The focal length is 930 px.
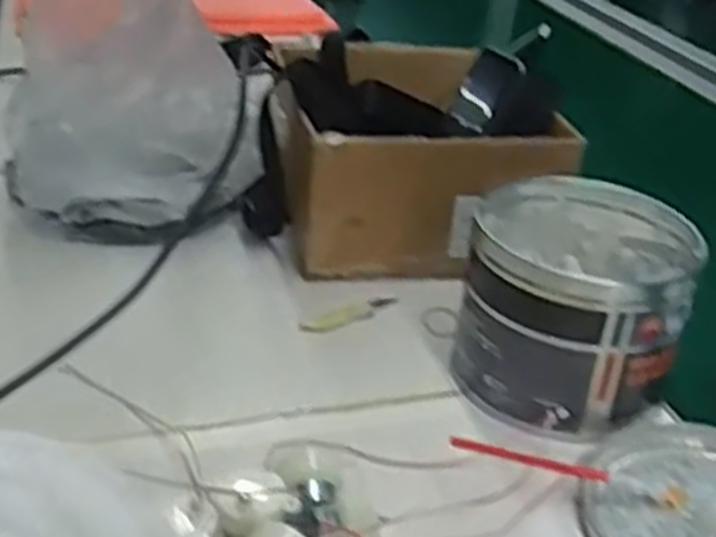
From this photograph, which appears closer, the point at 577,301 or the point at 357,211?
the point at 577,301

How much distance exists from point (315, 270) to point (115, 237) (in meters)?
0.143

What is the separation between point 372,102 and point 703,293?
568mm

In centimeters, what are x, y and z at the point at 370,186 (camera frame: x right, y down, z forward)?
(0.8, -5.4, 60.9)

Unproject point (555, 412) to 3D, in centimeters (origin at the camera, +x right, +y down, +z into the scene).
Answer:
(10.3, 7.5, 48.8)

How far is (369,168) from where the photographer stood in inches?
23.63

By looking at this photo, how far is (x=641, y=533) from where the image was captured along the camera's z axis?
453 mm

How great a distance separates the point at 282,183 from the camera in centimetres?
70.1

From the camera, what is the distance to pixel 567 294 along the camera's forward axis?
48.9 cm

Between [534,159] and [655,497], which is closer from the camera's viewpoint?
[655,497]

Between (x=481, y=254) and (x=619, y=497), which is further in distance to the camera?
(x=481, y=254)

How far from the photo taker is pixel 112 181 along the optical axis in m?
0.627

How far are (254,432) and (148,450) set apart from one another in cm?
5.4

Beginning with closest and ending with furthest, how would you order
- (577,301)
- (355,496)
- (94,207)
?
(355,496), (577,301), (94,207)

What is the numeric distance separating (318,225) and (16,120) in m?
0.218

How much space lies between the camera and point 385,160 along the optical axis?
0.598 meters

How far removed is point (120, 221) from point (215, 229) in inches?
2.92

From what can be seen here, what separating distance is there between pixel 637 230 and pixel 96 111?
0.339 meters

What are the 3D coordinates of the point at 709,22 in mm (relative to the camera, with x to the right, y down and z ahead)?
(623, -436, 1622)

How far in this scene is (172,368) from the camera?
0.549m

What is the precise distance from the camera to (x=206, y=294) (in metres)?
0.631

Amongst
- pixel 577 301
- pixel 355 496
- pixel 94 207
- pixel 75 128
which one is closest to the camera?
pixel 355 496

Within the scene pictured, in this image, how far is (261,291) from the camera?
632 millimetres
